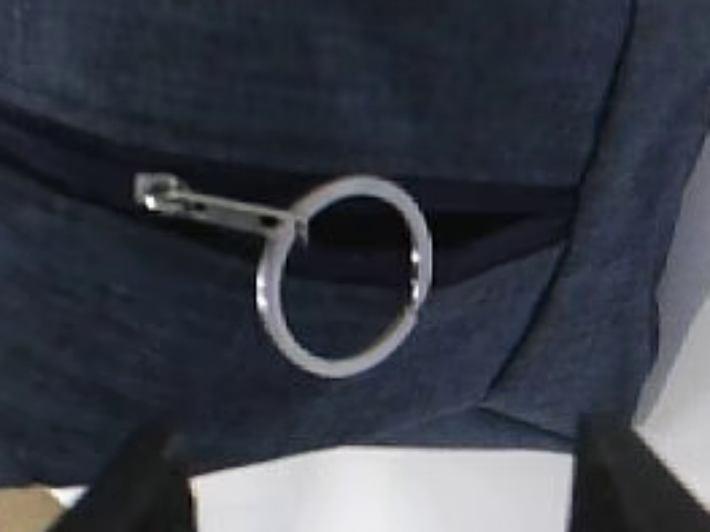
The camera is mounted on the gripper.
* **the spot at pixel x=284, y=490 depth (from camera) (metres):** 0.405
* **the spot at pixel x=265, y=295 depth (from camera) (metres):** 0.199
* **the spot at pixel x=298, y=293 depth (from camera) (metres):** 0.205
